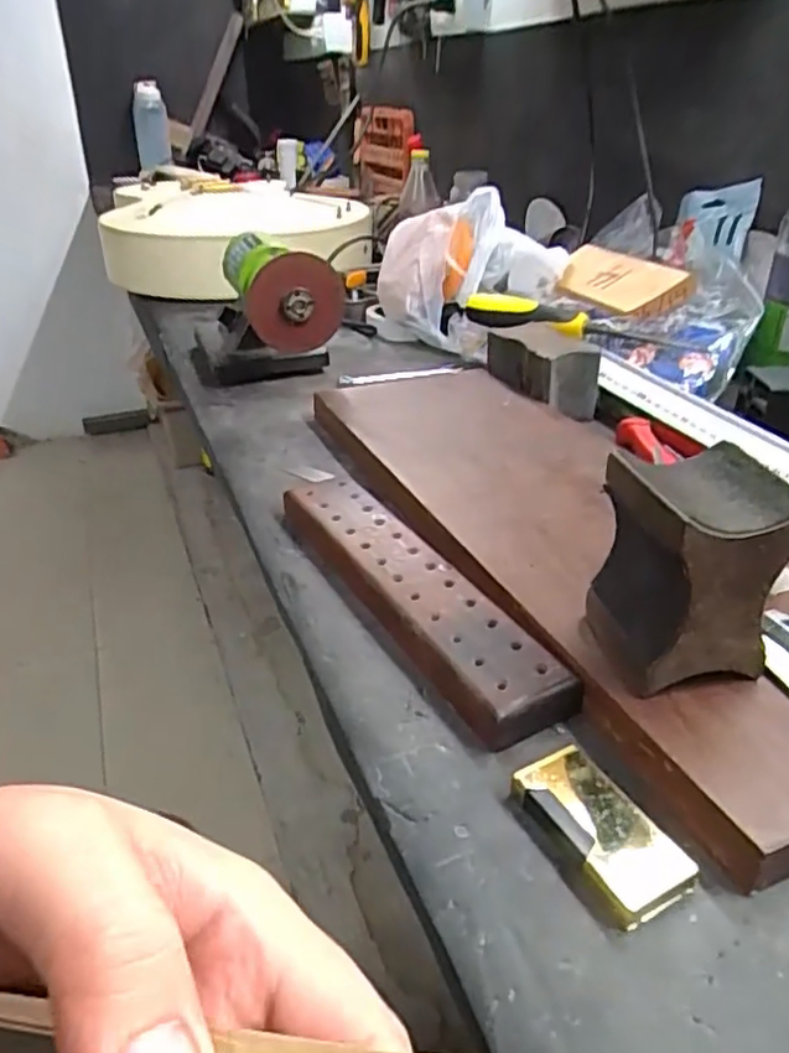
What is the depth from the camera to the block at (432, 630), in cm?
42.8
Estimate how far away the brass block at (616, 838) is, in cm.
29.2
